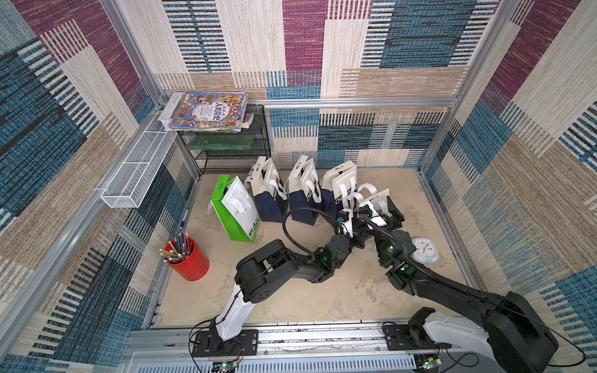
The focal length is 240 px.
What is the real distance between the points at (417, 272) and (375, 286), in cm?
29.3
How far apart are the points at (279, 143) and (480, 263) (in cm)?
96.8
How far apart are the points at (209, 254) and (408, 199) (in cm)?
92.8
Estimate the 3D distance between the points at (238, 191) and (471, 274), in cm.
96.3
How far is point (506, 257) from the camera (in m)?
0.77
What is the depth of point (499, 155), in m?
0.79
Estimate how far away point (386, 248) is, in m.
0.62
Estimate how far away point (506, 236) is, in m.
0.77
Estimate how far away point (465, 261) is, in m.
0.97
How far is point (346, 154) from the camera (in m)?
1.21
